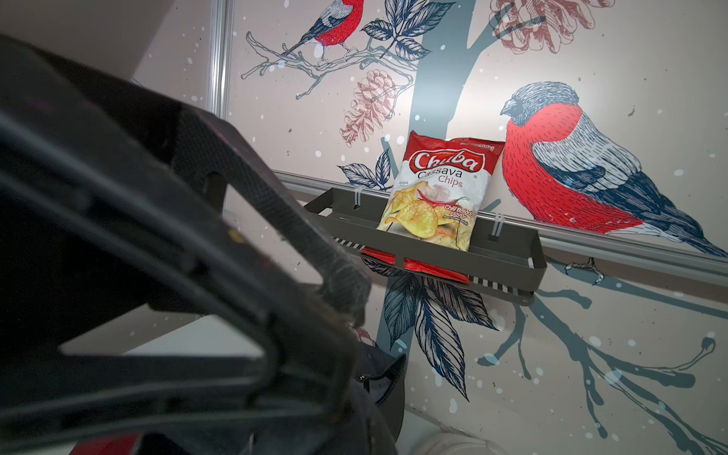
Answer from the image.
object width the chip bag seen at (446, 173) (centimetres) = 16
